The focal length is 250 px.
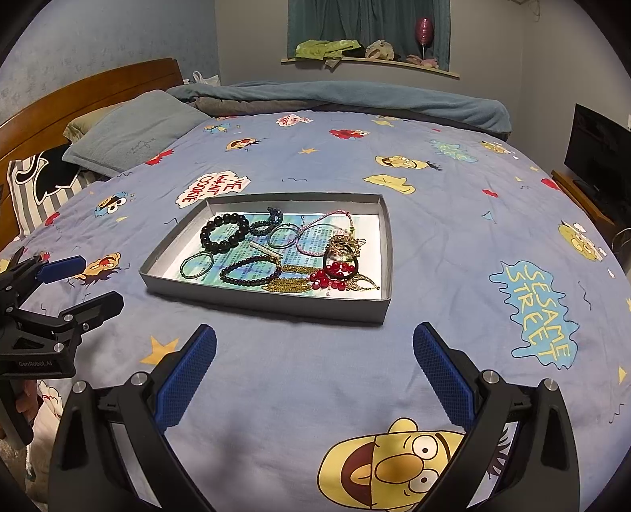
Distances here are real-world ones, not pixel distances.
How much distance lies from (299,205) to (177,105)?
3.782 feet

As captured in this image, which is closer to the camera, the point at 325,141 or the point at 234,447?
the point at 234,447

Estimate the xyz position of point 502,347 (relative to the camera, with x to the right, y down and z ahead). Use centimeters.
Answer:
(19.0, 9.2, 18.2)

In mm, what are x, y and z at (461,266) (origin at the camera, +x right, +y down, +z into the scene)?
(181, 13, 266)

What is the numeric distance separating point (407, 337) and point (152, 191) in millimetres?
608

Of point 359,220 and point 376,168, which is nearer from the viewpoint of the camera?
point 359,220

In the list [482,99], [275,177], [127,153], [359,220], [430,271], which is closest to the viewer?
[430,271]

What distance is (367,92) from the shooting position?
954 mm

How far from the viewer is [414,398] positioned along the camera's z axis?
0.157m

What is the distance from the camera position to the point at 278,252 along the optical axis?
1.020 ft

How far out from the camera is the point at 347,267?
10.67 inches

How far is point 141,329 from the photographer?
22.1cm

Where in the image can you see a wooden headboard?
(84,101)

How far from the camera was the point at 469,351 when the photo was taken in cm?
18.4

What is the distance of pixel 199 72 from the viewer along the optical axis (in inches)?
59.18

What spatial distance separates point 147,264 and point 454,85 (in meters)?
2.495

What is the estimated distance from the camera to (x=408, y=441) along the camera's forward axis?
5.36 inches

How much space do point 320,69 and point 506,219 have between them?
7.087 feet
